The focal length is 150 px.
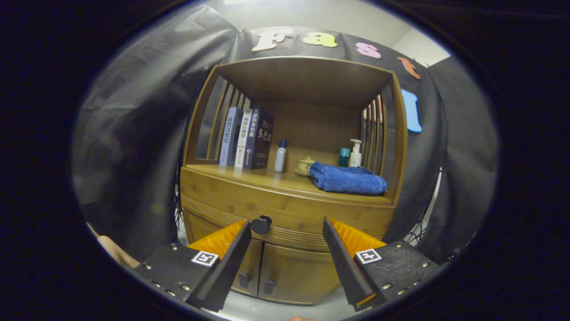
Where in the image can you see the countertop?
(266, 179)

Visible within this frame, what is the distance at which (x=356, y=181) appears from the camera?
11.26 inches

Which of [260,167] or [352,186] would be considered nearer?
[352,186]

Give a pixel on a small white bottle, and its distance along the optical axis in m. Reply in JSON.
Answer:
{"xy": [280, 156], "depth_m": 0.542}

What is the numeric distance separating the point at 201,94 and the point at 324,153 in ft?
1.762

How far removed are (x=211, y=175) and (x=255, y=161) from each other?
0.755ft

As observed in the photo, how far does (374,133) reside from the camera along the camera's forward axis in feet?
1.394

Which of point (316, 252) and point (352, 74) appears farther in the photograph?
point (352, 74)

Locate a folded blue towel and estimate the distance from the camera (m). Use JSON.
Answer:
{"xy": [347, 179], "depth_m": 0.288}

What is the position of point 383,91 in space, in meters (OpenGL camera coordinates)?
(0.308, 0.279, -0.334)

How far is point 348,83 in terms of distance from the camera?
382mm

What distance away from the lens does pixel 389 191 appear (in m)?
0.269

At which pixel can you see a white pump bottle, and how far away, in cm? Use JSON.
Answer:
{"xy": [355, 154], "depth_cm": 50.0}

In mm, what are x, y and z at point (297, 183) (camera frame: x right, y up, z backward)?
(21, -48, -349)

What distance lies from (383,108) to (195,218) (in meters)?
0.654

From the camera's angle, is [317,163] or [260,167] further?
[260,167]

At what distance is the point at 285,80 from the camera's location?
1.418 ft

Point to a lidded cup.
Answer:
(306,165)

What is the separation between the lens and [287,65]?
1.101 ft

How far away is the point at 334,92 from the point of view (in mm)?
469

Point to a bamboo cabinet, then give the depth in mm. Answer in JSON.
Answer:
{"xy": [285, 210], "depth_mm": 268}

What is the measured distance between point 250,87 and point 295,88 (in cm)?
18.1

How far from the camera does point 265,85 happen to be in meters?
0.483
